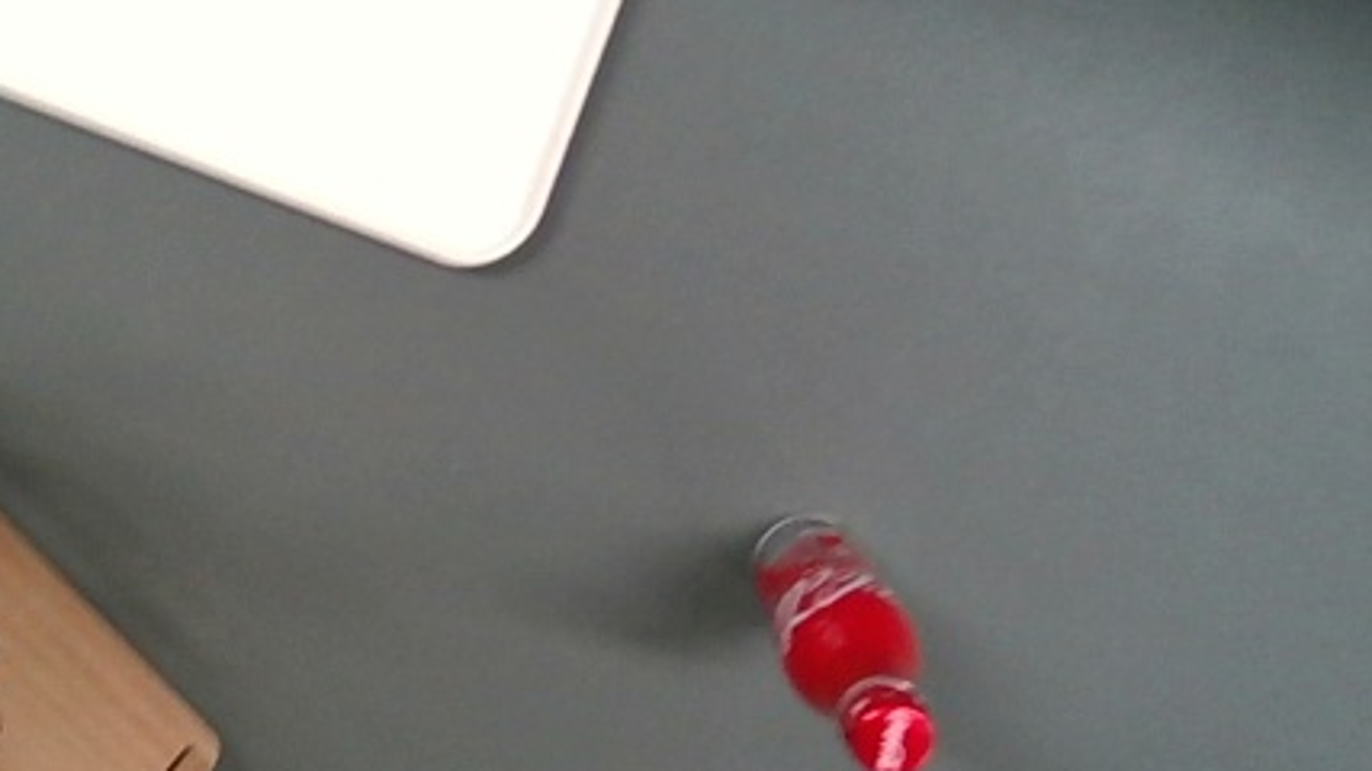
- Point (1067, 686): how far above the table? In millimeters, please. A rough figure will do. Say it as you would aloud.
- zero millimetres
